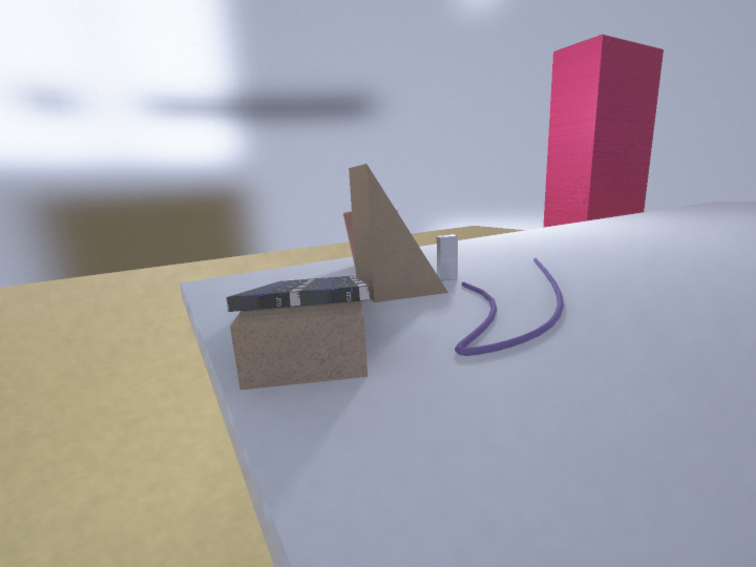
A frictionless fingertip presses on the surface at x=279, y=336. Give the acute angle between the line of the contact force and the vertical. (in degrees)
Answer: 90
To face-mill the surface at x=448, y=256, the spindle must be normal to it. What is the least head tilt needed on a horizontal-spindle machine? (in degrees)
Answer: 0
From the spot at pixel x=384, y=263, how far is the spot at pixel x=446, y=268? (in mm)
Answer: 122
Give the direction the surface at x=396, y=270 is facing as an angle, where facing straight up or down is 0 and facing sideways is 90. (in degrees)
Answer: 90
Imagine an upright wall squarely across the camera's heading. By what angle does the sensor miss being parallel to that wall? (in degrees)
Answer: 15
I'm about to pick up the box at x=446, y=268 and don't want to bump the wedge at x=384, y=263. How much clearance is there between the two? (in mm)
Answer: 16
